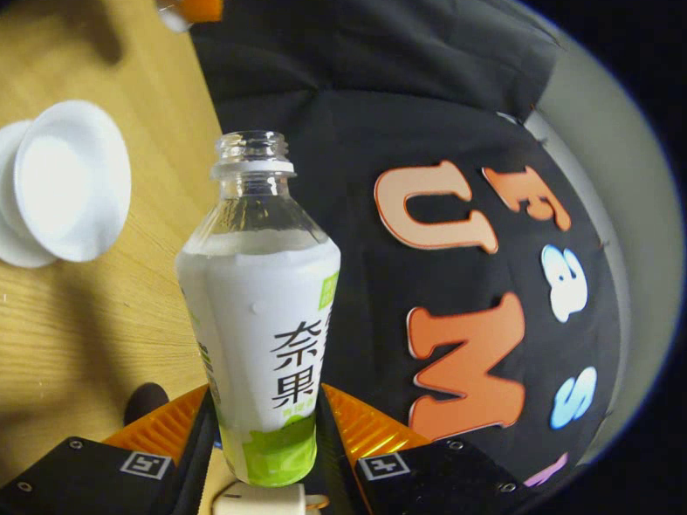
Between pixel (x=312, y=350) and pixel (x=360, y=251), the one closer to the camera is pixel (x=312, y=350).
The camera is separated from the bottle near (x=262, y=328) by 7.5 centimetres.
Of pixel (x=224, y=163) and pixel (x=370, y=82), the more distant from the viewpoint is pixel (x=370, y=82).
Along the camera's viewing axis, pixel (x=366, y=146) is 74.1 centimetres out.
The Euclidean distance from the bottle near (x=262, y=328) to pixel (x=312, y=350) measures 2.3 centimetres.
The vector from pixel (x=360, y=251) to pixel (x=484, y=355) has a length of 37.9 centimetres.
